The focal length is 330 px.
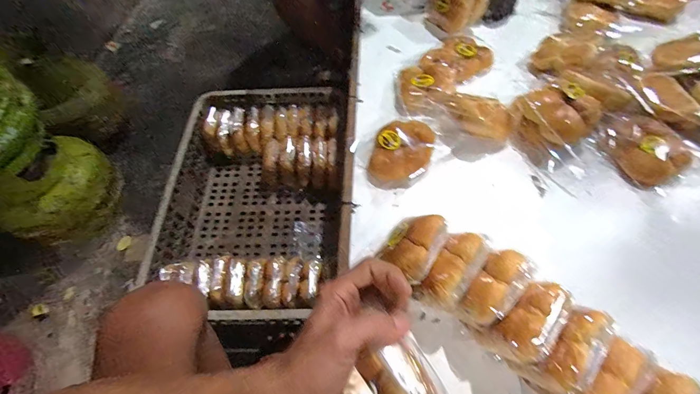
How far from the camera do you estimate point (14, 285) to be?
2.823 feet

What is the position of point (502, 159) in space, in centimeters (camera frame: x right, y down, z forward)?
(27.3, -6.7, 59.2)

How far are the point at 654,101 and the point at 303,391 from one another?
740mm

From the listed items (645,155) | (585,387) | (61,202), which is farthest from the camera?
(61,202)

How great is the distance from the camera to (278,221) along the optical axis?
90.2 centimetres

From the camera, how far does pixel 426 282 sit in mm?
427

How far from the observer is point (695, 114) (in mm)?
573

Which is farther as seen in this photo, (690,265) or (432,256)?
(690,265)

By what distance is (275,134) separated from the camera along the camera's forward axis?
3.030ft

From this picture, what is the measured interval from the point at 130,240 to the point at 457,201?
0.879m

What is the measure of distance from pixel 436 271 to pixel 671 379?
0.245 m

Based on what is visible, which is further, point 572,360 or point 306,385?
point 572,360

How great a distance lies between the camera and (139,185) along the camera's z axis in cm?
86.3

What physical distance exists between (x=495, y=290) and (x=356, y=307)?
0.674 feet

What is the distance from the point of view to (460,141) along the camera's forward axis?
616mm

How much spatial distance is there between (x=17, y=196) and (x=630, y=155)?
1238mm

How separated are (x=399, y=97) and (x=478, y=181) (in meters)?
0.231

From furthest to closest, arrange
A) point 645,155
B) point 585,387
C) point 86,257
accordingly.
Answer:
point 86,257
point 645,155
point 585,387

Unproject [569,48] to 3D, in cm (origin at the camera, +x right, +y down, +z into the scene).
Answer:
(44.4, -30.0, 67.0)

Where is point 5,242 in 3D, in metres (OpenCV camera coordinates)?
(-0.828, 0.110, 0.796)

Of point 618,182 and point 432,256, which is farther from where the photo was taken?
point 618,182

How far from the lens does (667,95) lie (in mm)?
589

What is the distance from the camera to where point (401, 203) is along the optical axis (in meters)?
0.567
